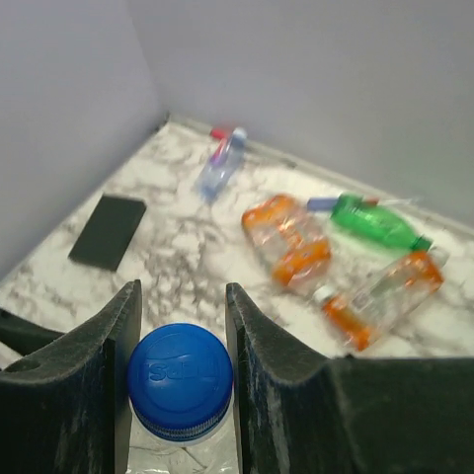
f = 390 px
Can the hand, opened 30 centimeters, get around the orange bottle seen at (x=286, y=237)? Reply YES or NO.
YES
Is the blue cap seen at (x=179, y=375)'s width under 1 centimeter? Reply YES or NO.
NO
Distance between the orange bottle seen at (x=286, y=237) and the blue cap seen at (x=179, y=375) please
~54.5 centimeters
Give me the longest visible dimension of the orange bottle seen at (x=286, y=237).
~15.7 centimeters
